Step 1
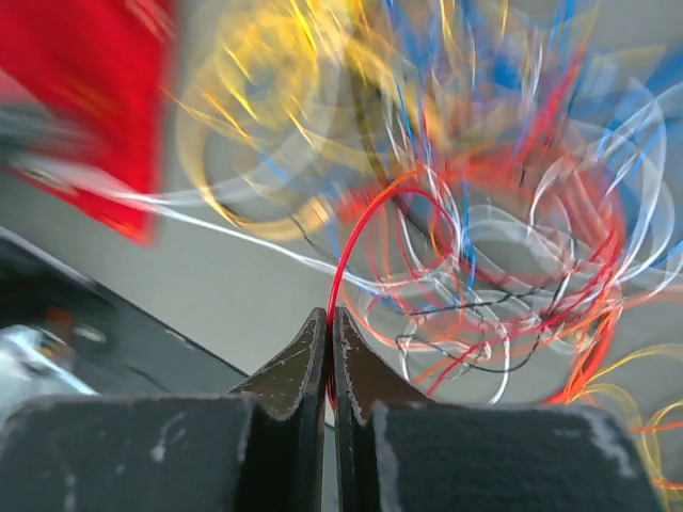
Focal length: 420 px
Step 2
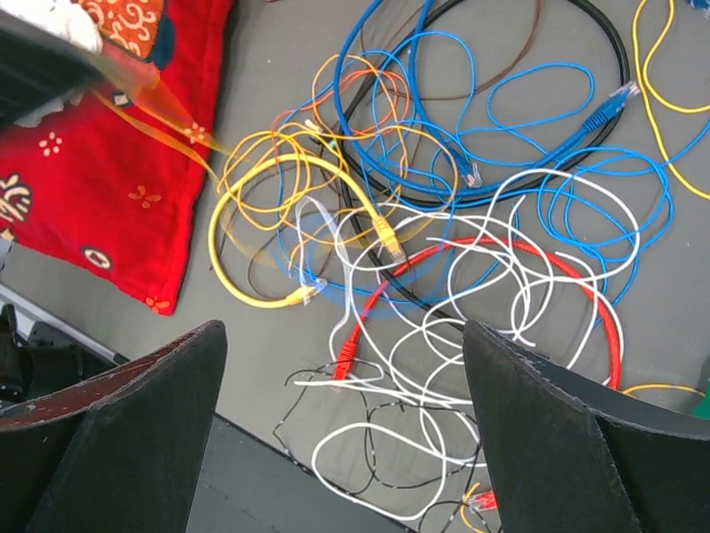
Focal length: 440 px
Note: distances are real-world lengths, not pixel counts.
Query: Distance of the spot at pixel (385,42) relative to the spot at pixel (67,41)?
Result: 29.6 cm
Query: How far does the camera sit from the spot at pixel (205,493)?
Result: 41.8 cm
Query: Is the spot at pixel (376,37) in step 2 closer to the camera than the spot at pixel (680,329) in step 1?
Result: no
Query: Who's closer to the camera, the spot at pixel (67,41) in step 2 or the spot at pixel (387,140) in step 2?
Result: the spot at pixel (67,41) in step 2
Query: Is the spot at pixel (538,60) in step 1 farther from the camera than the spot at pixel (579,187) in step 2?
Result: no
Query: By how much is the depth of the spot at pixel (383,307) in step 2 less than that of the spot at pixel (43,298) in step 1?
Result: 6.5 cm
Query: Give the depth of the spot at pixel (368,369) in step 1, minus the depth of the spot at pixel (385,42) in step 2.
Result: -34.4 cm
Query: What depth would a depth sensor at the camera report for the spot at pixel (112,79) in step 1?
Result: 36.5 cm
